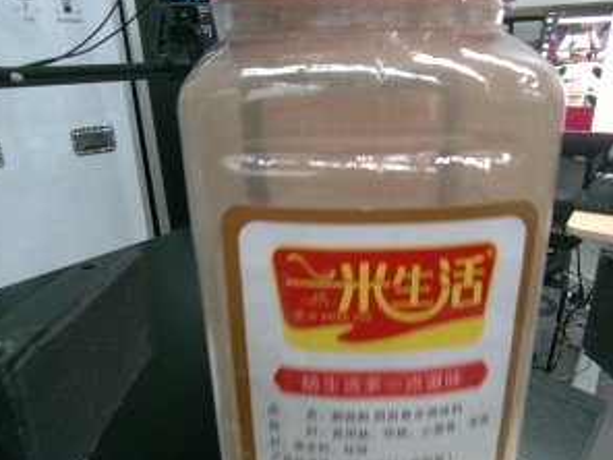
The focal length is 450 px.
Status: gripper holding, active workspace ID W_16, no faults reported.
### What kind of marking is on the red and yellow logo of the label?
Yellow Chinese characters

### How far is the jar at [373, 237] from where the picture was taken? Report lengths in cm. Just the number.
7.6

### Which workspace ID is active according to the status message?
The active workspace ID is W_16.

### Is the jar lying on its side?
No, it's upright.

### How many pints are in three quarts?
Six pints

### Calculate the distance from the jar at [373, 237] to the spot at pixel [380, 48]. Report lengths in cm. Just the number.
3.1

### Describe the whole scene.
A clear plastic jar filled with a light brown powder stands close to the camera, with a brown-bordered white label on its front. Dark gripper parts show at the left and right edges. Behind it are a white panel or door with a metal latch, some cables and a lit screen.

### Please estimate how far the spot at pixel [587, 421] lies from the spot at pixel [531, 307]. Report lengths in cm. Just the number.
26.5

